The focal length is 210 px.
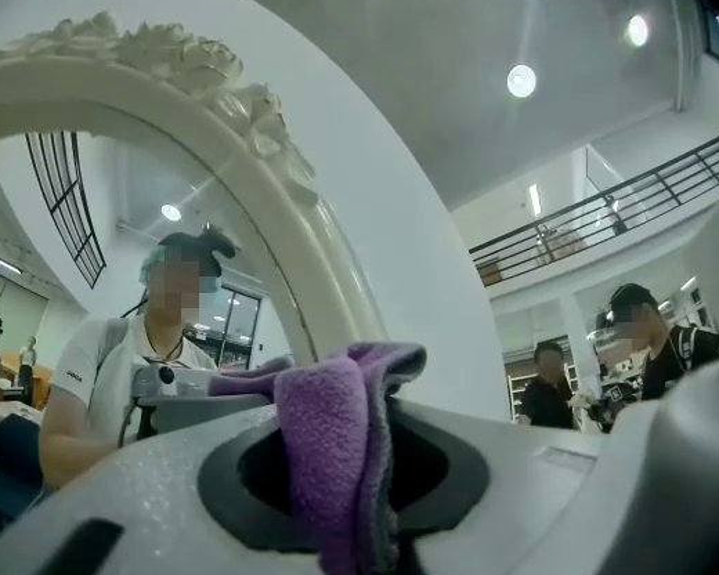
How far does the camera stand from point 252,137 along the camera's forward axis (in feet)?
0.356

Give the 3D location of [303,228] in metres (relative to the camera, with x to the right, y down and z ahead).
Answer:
(-0.034, -0.037, 0.123)

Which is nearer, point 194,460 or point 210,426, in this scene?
point 194,460

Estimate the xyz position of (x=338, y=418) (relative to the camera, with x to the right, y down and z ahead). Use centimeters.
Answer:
(-0.7, 4.6, 6.6)

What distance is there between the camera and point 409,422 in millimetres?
73

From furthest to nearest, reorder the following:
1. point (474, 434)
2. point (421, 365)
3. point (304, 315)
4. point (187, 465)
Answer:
point (304, 315) > point (421, 365) > point (474, 434) > point (187, 465)

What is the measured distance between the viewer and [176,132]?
0.299 feet

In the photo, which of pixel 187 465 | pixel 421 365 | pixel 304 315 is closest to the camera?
pixel 187 465

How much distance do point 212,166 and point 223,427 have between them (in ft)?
0.511

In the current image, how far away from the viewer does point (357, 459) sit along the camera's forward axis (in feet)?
0.203

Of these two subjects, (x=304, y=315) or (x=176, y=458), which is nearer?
(x=176, y=458)

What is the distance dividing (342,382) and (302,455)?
0.032m

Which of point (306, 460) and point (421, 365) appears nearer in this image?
point (306, 460)

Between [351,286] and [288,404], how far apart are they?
0.082 meters

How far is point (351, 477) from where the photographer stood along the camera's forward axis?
58 millimetres

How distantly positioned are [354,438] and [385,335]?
0.085m

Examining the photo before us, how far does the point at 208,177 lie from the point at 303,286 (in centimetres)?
10.5

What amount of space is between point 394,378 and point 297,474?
0.195ft

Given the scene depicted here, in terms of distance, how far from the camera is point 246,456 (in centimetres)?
5.1

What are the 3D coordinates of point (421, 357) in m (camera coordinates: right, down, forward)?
(0.033, 0.036, 0.106)

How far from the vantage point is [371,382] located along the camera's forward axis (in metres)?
0.078

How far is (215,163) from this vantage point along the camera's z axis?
110 mm

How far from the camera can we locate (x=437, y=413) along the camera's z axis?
7.7cm
